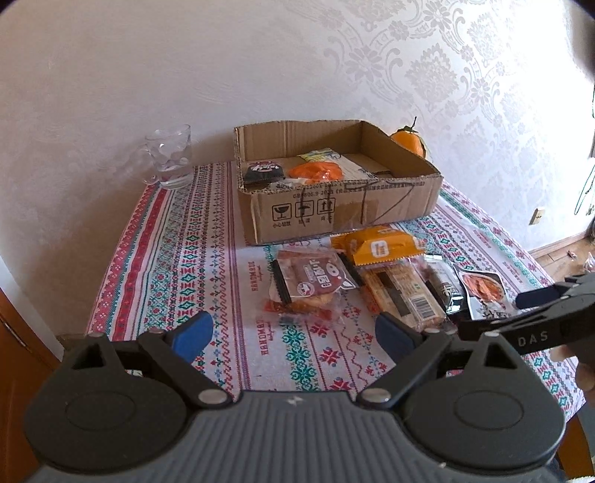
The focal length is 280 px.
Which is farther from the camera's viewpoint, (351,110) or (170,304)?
(351,110)

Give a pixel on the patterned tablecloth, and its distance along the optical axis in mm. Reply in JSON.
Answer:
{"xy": [185, 260], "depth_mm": 285}

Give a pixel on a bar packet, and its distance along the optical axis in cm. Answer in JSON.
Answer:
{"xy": [402, 293], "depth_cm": 22.7}

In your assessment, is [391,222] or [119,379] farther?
[391,222]

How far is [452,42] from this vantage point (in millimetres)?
409

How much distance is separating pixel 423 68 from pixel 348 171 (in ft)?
1.101

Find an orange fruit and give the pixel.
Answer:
(409,143)

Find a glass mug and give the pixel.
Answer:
[169,159]

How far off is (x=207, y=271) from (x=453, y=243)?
0.984 ft

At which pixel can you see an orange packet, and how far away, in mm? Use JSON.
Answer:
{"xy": [379, 247], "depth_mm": 236}

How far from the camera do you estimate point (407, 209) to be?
1.063ft

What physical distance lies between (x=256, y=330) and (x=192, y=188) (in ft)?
0.969

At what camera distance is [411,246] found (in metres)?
0.237

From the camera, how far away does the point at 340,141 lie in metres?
0.496

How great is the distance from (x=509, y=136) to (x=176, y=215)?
904mm

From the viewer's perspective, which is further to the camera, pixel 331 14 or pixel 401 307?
pixel 331 14

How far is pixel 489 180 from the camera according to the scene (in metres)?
0.681

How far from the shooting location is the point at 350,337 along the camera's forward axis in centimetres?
21.6

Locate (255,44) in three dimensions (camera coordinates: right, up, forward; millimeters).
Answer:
(-65, 351, 372)

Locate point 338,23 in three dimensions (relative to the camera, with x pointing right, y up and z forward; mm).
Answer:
(82, 410, 371)

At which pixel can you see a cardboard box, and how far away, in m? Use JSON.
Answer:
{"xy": [345, 212], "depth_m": 0.303}

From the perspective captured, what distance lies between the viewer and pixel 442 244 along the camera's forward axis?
314mm

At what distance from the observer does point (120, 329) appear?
0.214 m
